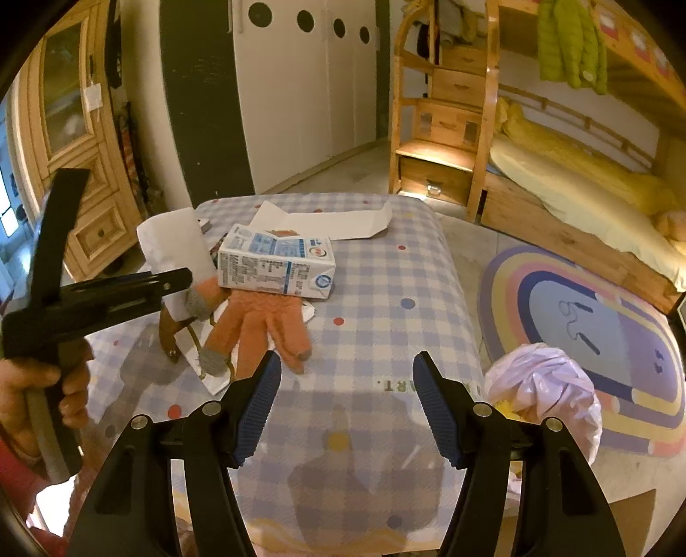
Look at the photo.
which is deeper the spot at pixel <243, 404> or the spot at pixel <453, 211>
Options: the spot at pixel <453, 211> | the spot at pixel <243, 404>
the spot at pixel <453, 211>
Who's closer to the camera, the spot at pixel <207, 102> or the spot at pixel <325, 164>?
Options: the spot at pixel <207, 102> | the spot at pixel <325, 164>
the spot at pixel <207, 102>
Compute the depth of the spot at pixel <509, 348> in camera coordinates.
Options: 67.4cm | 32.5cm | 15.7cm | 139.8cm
67.4cm
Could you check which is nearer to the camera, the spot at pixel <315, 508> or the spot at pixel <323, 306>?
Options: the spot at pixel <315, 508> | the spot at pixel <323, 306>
the spot at pixel <315, 508>
